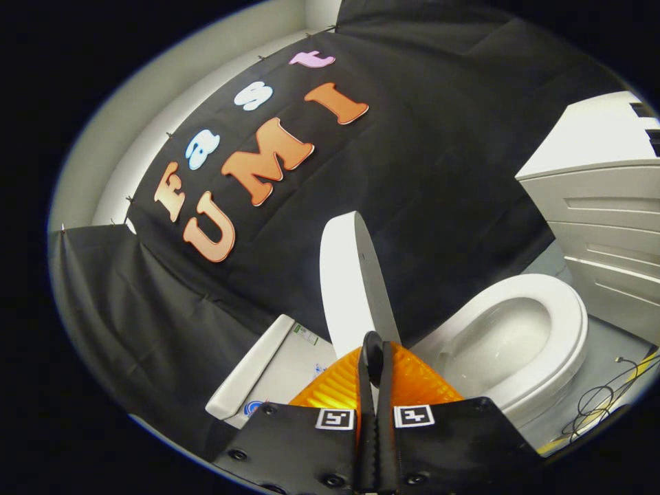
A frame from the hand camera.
How far does the camera sit from the spot at [447, 133] in metres?
=> Approximately 0.770 m
What's the spatial distance between the spot at [243, 379] and the spot at [469, 155] in metres?
=> Approximately 1.167 m
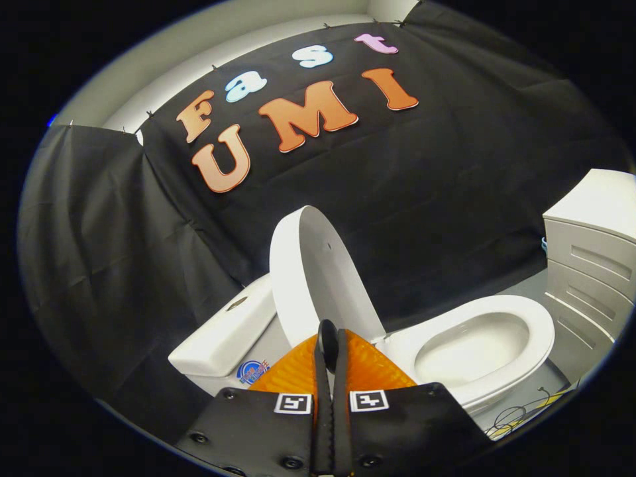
How far does the camera sit from the spot at [396, 401] in metres?
=> Approximately 0.057 m
What's the spatial distance between the spot at [289, 95] and the tank at [230, 334] in metres?
=> Approximately 1.070 m
